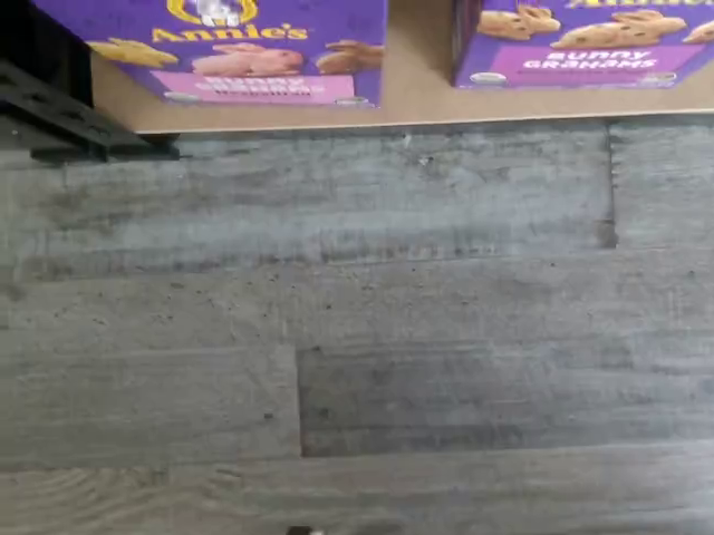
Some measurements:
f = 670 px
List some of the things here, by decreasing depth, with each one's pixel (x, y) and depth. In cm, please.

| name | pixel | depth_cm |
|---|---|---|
| cardboard tray | [417, 89] | 43.3 |
| purple cracker box | [499, 44] | 34.4 |
| purple cracker box | [210, 51] | 31.1 |

